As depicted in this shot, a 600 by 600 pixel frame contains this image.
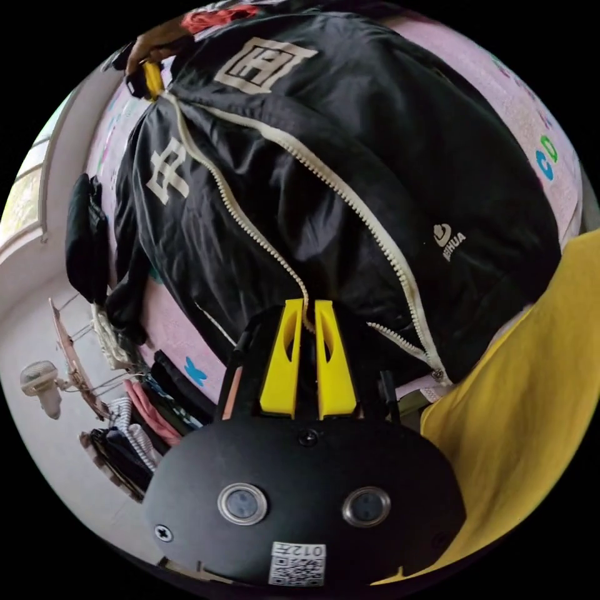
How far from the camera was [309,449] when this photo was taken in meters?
0.043

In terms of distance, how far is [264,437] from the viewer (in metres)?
0.046

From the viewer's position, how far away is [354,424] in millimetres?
50

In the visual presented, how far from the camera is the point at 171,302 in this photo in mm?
316

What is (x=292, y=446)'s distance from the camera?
0.044m

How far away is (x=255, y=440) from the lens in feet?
0.146

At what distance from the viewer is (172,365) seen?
0.413 meters
